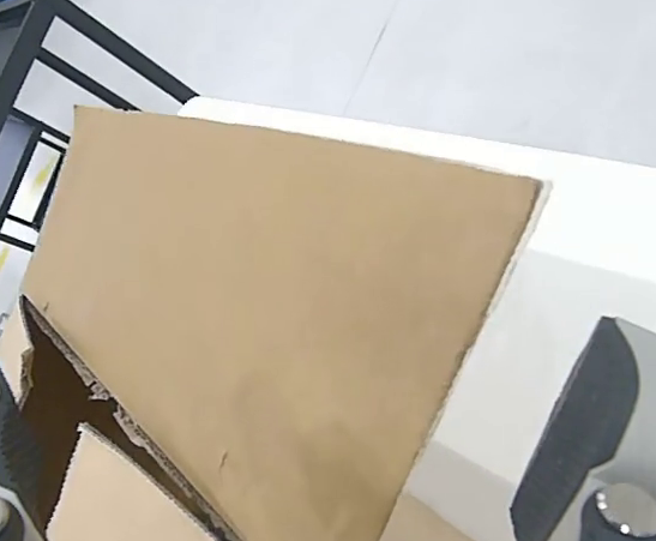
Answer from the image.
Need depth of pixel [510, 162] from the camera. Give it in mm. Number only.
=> 346
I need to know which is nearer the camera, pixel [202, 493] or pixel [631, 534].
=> pixel [631, 534]
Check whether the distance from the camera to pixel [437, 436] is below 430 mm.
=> yes
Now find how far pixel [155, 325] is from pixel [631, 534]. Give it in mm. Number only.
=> 192
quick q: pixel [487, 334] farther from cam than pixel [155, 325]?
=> yes
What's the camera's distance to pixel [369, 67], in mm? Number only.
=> 1431
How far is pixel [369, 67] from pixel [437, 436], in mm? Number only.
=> 1258
